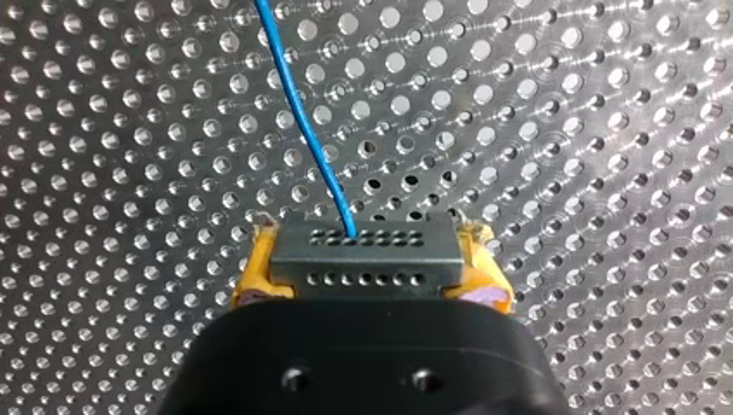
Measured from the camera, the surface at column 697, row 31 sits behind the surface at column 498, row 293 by 0.115m.
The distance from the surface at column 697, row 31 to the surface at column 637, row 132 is 0.048m.
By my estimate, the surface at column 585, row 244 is 0.271m from the camera.
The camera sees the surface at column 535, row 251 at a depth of 0.277m.
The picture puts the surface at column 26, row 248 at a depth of 0.320m.
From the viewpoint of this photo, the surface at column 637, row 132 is 0.248m away.
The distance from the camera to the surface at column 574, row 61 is 0.240m.
